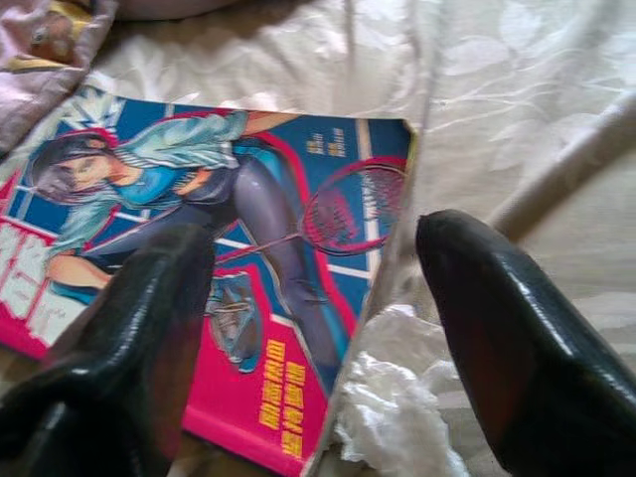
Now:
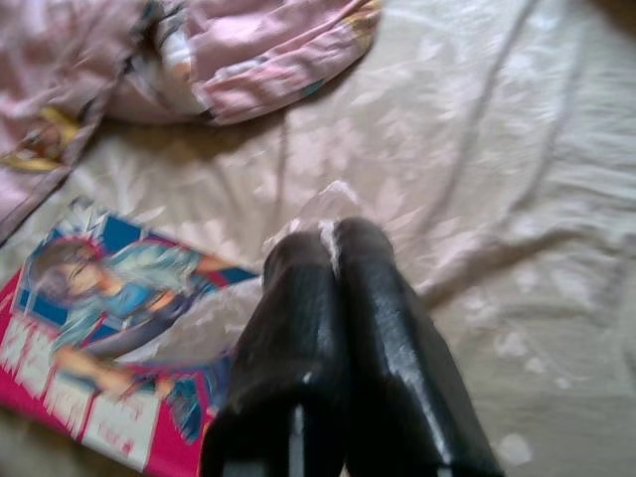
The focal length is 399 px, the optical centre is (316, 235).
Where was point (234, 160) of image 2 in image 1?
[284, 28]
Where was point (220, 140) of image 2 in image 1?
[264, 15]
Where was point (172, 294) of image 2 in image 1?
[210, 170]
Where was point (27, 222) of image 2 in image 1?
[36, 127]
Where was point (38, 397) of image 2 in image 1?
[22, 316]
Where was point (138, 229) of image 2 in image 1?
[163, 106]
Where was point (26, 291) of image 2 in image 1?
[20, 194]
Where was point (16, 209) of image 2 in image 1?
[19, 109]
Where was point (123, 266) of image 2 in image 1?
[144, 150]
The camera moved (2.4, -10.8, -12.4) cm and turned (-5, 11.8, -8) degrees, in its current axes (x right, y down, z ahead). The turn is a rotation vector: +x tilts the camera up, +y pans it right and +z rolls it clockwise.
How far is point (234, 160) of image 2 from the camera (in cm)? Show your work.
Match in image 1: (284, 28)
Lens distortion: small
With the camera's turn undone = (284, 28) rotated by (5, -11.8, 8) degrees = (230, -35)
Parallax in y = -35 − 160 = -195 px
Pixels from centre = -35 − 235 = -270 px
Depth = (focal length × move down − pixels from centre × move ahead) ÷ parallax = (399 × (-10.8) − (-270) × (-12.4)) ÷ (-195) = (-4309.2 − 3348) ÷ (-195) = -7657.2 ÷ (-195) = 39.3 cm
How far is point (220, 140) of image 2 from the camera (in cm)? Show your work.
Match in image 1: (264, 15)
Lens distortion: small
With the camera's turn undone = (264, 15) rotated by (5, -11.8, 8) degrees = (209, -56)
Parallax in y = -56 − 140 = -196 px
Pixels from centre = -56 − 235 = -291 px
Depth = (focal length × move down − pixels from centre × move ahead) ÷ parallax = (399 × (-10.8) − (-291) × (-12.4)) ÷ (-196) = (-4309.2 − 3608.4) ÷ (-196) = -7917.6 ÷ (-196) = 40.4 cm
